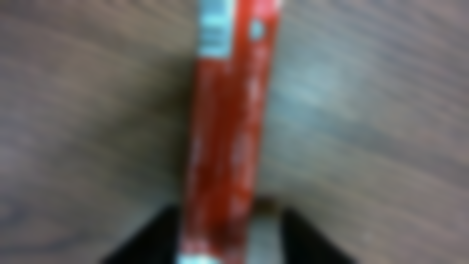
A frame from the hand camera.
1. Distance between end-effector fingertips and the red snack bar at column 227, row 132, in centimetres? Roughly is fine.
3cm.
